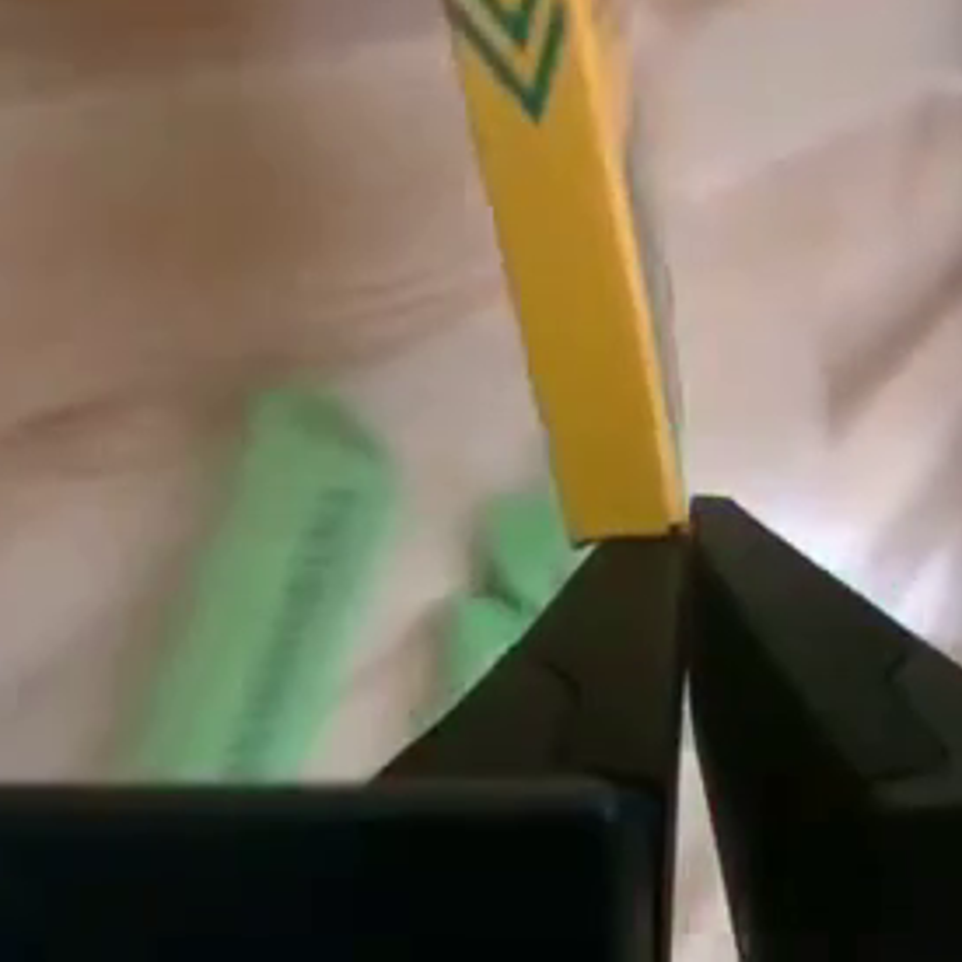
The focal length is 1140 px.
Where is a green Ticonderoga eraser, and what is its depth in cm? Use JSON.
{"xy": [285, 571], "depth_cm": 14.6}
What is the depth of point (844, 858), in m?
0.061
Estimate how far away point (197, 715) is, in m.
0.138
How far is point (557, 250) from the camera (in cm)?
8.9
